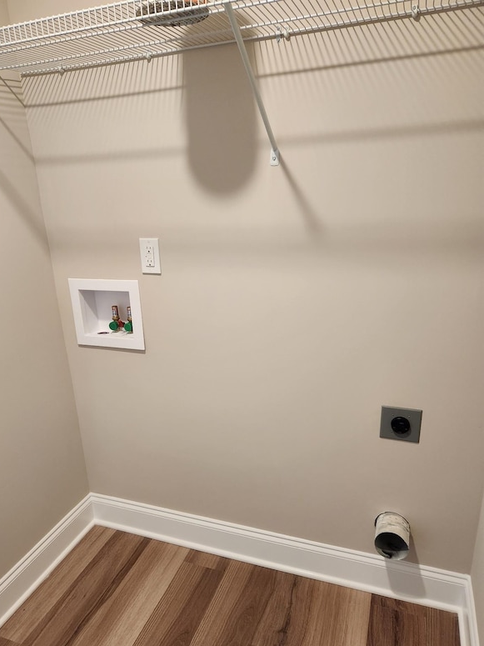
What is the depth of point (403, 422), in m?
1.43
